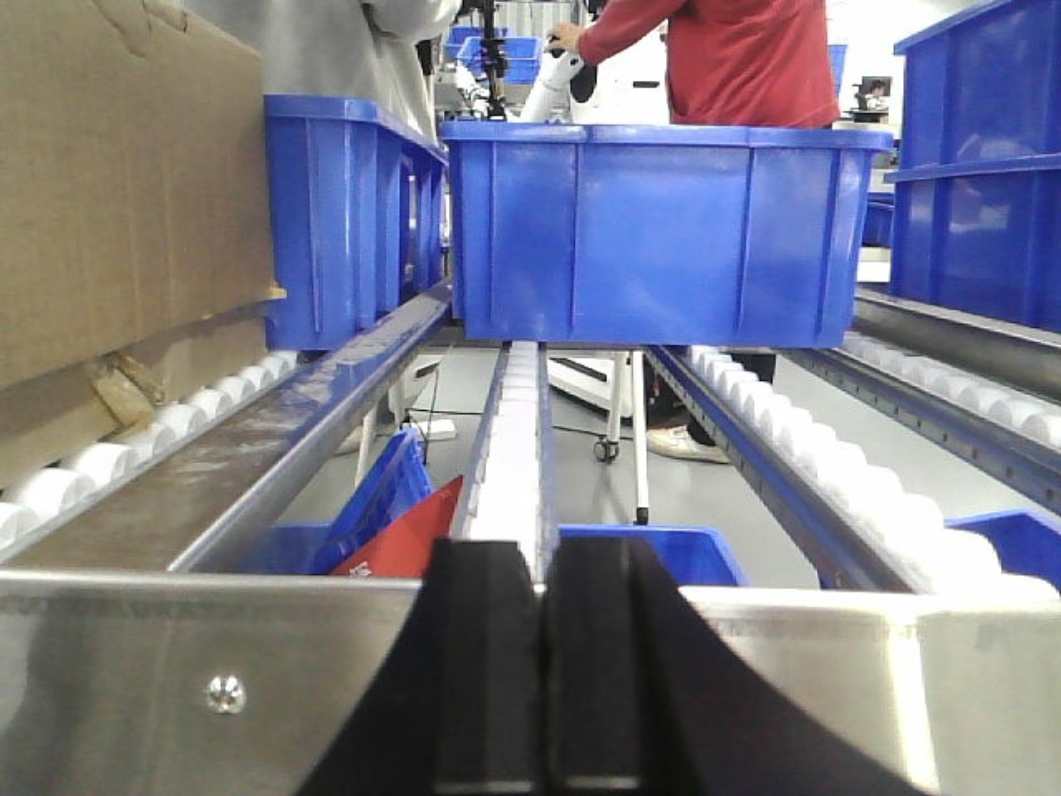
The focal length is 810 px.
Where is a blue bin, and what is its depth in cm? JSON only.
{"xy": [617, 232], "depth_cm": 66.6}
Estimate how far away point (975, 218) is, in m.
0.852
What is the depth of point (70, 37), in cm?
32.5
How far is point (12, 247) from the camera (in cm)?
28.8
